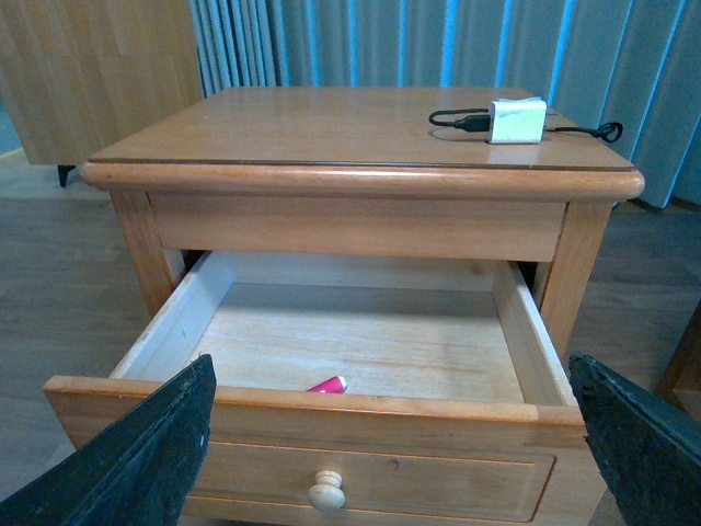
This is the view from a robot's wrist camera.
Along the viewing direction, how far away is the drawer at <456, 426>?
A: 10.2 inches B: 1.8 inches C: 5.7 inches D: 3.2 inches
A
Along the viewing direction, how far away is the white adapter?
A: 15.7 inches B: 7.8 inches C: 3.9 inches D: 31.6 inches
A
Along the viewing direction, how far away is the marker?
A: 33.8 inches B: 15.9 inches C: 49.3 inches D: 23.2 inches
B
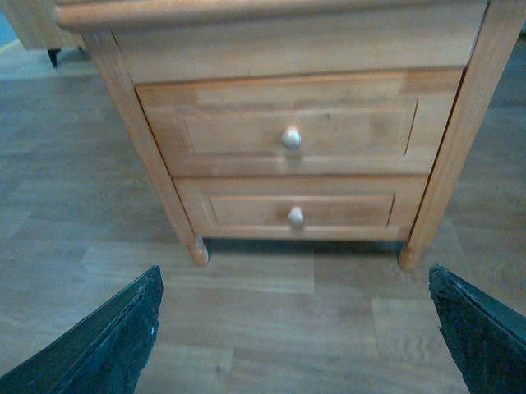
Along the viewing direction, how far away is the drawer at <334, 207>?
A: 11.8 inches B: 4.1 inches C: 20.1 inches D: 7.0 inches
C
